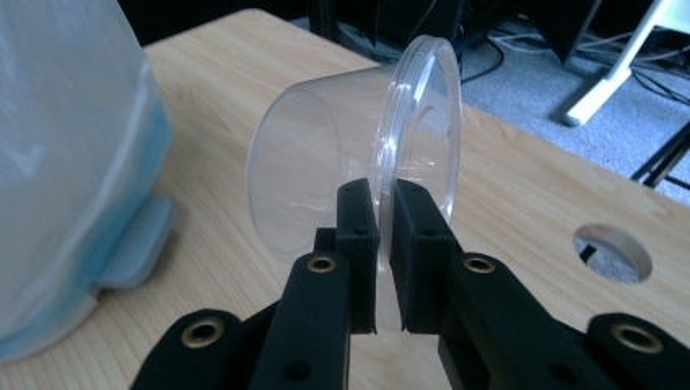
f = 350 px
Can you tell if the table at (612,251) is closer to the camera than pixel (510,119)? Yes
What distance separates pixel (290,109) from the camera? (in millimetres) 185 millimetres
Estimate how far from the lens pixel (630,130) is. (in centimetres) 125.8 centimetres
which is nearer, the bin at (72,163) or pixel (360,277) Pixel (360,277)
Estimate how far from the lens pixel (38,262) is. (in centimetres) 16.9 centimetres
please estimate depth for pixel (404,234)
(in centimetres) 8.5 centimetres
